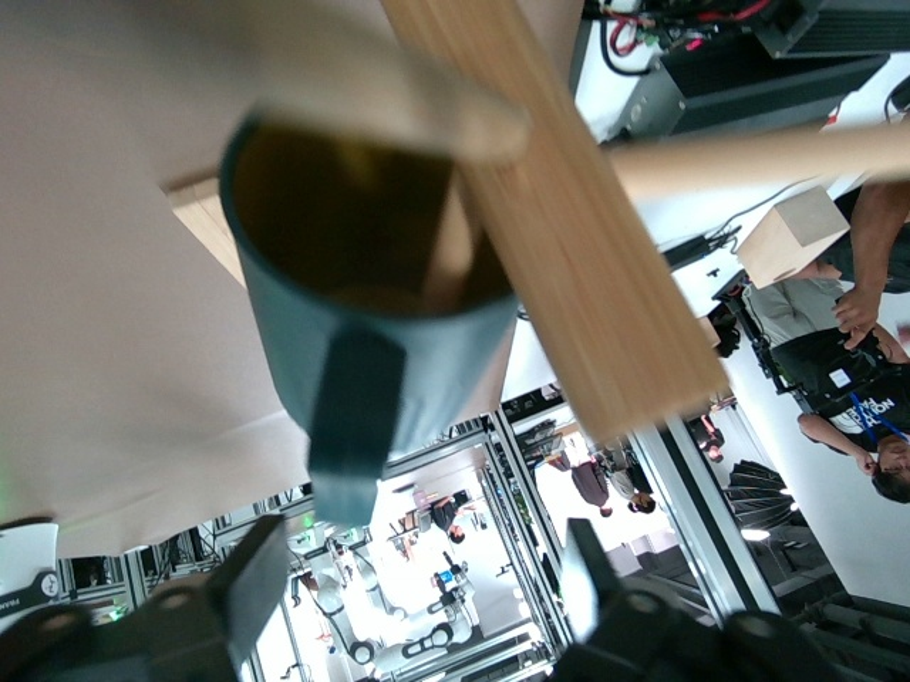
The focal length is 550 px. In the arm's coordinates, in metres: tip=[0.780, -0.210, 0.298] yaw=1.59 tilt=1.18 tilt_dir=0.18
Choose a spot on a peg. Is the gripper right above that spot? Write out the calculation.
Peg: pixel (428, 107)
Going straight down, the gripper lands: above the image
Gap right in the image ~ 0.034 m
Gap up in the image ~ 0.100 m (measured in the arm's xy plane; from this camera angle, the point appears below the landing spot)
Image right, in the arm's axes = (cos(yaw), sin(yaw)) = (cos(1.59), sin(1.59)) = (-0.019, 1.000)
Image up, in the arm's axes = (-sin(yaw), cos(yaw)) = (-1.000, -0.019)
Move = gap right * image right + gap up * image up = 0.034 * (-0.019, 1.000) + 0.100 * (-1.000, -0.019) = (-0.101, 0.032) m
Goal = tip + move = (0.780, -0.210) + (-0.101, 0.032) = (0.679, -0.178) m
Length of the move = sqrt((-0.101)**2 + 0.032**2) = 0.106 m
Lined up (within 0.02 m)? 0.106 >= 0.02, so no
